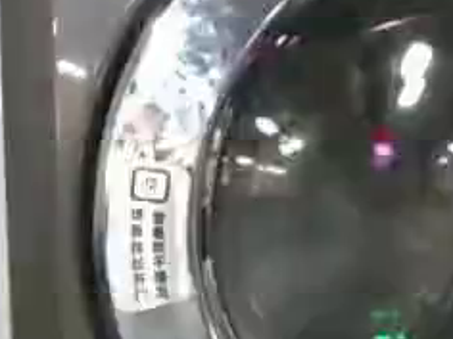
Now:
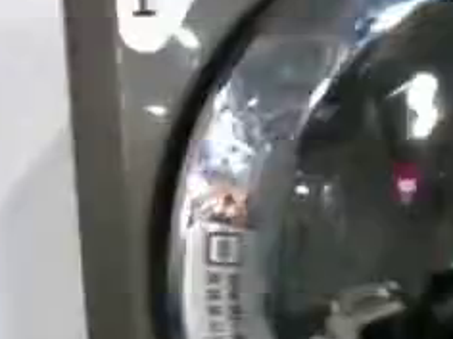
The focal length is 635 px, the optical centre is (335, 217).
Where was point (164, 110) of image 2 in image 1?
[99, 40]
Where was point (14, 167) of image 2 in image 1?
out of view
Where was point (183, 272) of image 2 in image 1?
[107, 210]
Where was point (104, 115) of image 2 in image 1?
[36, 43]
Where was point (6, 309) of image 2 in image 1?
out of view
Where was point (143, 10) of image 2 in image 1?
out of view
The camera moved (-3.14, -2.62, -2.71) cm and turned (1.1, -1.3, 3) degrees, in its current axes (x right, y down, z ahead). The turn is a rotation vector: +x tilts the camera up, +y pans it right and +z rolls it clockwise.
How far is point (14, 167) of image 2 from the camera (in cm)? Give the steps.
Same point in image 1: out of view, so can't triangulate
Depth ≈ 124.1 cm
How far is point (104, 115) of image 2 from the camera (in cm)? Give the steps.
Same point in image 1: (36, 43)
Lens distortion: small
With the camera's turn undone = (36, 43) rotated by (-1.1, 1.3, -3) degrees = (47, 73)
Shift in x = 47 − 104 = -57 px
Pixels from centre = 47 − 335 = -288 px
Depth = (focal length × move right − pixels from centre × move ahead) / shift = (635 × (-3.14) − (-288) × (-2.71)) / (-57) = (-1993.9 − 780.48) / (-57) = -2774.38 / (-57) = 48.7 cm
